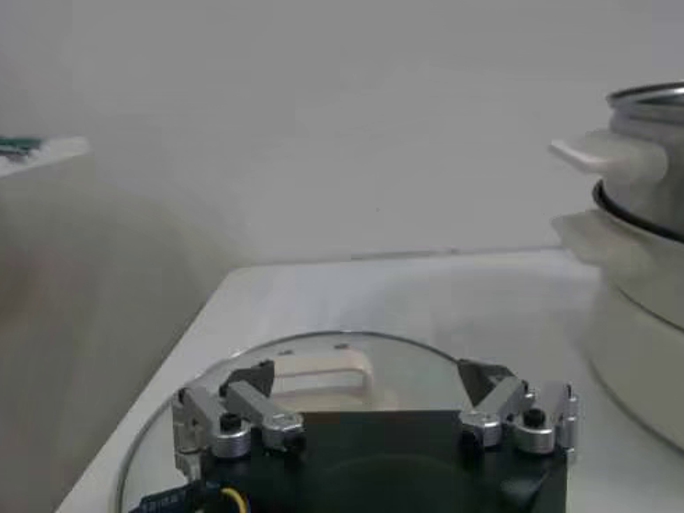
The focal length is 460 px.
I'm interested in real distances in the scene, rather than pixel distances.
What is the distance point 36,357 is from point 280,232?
0.496 m

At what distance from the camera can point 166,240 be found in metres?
0.676

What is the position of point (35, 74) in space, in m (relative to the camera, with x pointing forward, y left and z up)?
(0.597, 0.401, 0.238)

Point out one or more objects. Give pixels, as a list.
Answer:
- glass cover (314, 378)

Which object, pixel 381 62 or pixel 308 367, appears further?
pixel 381 62

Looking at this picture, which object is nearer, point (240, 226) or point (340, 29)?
point (340, 29)

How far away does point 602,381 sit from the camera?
0.370 metres

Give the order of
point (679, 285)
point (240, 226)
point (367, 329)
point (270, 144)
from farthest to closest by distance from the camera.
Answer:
1. point (240, 226)
2. point (270, 144)
3. point (367, 329)
4. point (679, 285)

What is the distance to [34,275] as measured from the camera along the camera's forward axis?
71.6 centimetres

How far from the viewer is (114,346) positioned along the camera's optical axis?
75.6 cm

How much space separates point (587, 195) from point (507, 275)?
0.161m

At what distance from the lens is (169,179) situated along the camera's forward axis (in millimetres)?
639

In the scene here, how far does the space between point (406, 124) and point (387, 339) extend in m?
0.289

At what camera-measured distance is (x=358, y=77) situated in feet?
1.871

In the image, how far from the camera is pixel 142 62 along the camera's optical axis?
1.910ft

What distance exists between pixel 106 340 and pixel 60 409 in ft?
0.627

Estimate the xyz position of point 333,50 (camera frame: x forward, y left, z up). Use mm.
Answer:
(561, 10, 251)

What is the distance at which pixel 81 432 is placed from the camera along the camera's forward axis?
32.89 inches
